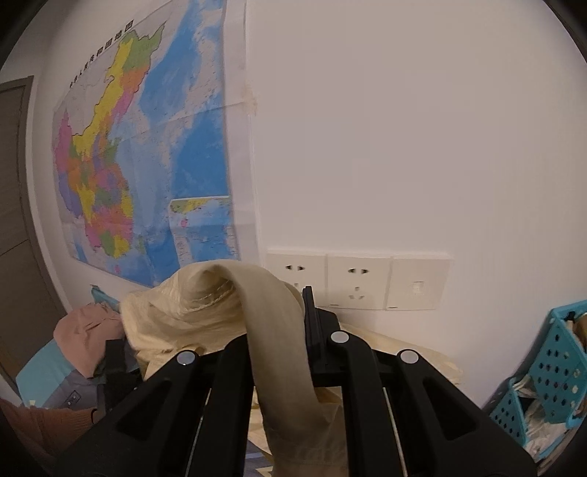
**i need the depth for the coloured map near column 147, row 175
Report lengths in metres. Leave out the unit.**
0.359

**What's the distance from my viewpoint to the surface at column 354, row 88? Report lengths in metres. Leave out the unit.**
0.233

**What's the 3D distance the surface at column 129, row 261 to the coloured map near column 147, row 175? Report lengths in metres. Leave out the unit.**
0.239

